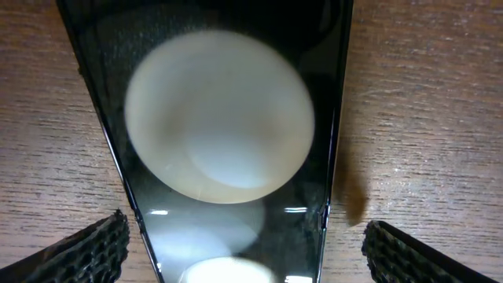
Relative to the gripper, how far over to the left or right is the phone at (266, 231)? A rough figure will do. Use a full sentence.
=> In the left-right direction, the phone at (266, 231) is displaced from the claw by 6 millimeters to the right.
